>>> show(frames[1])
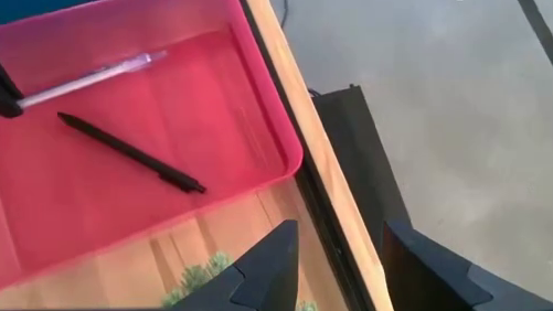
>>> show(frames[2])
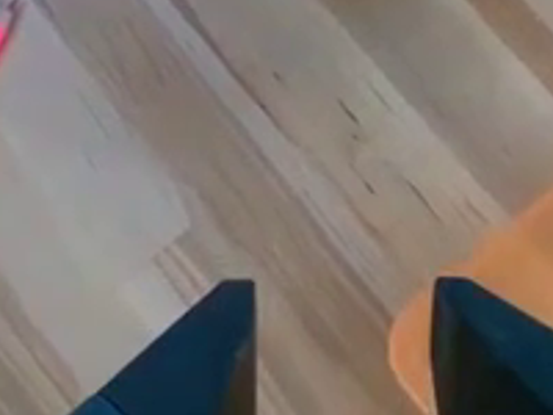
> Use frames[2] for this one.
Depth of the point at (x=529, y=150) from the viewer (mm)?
~348 mm
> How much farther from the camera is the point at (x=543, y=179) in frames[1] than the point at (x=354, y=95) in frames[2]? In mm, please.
880 mm
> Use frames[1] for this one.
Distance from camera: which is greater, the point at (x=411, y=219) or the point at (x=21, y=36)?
the point at (x=411, y=219)
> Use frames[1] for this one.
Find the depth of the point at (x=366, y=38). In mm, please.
~1377 mm
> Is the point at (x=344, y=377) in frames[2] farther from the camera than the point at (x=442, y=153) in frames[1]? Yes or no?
no
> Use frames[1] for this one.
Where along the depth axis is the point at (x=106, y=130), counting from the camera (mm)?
~347 mm
